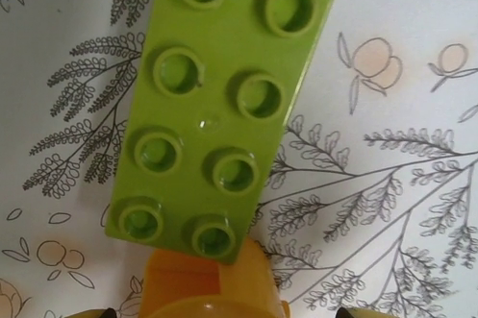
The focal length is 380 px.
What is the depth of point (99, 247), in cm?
10.8
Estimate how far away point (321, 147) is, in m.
0.099
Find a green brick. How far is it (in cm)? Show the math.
Location: (236, 23)
Endpoints: (135, 84), (286, 117)
Apparent span = sqrt((286 - 135)^2 + (117 - 84)^2) = 155 px
Physical span: about 3.0 cm
Distance = focal length * physical span / apparent span = 380 * 3.0 / 155 = 7.4 cm
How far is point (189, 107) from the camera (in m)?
0.073
